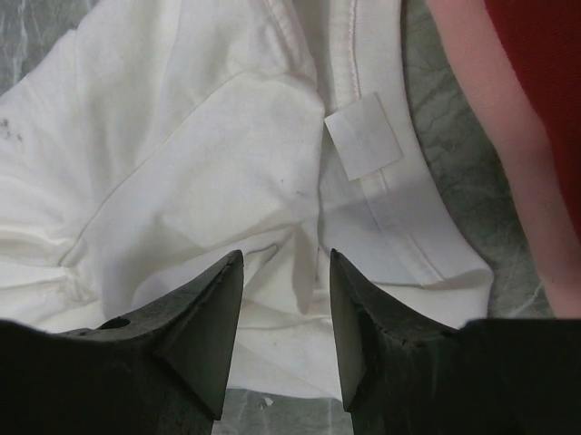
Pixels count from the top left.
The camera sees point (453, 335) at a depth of 4 cm.
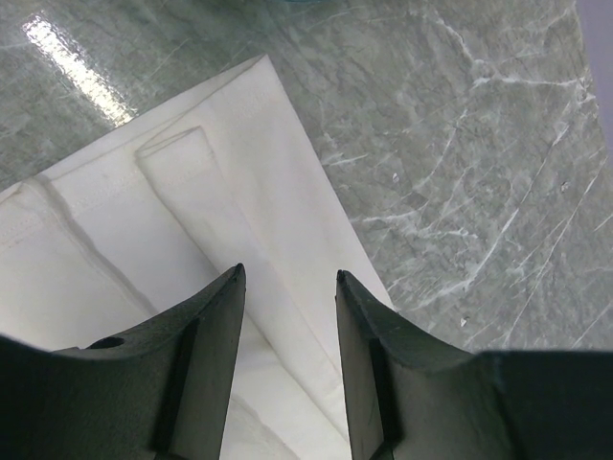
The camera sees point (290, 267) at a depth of 26 cm.
